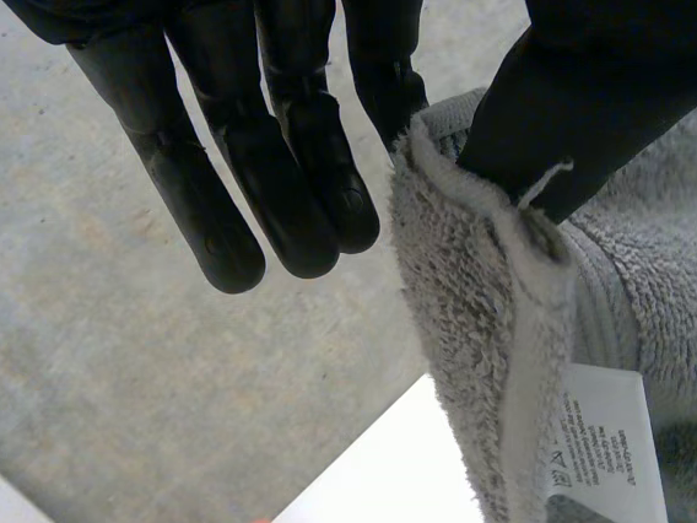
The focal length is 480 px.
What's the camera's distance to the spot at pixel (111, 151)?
The spot at pixel (111, 151) sits about 60.7 cm away.
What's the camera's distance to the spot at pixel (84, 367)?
The spot at pixel (84, 367) sits about 59.8 cm away.
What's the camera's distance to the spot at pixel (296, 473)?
The spot at pixel (296, 473) sits about 65.8 cm away.
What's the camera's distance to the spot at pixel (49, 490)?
The spot at pixel (49, 490) sits about 58.8 cm away.
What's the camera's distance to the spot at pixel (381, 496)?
The spot at pixel (381, 496) sits about 51.9 cm away.
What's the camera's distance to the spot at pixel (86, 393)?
The spot at pixel (86, 393) sits about 59.9 cm away.
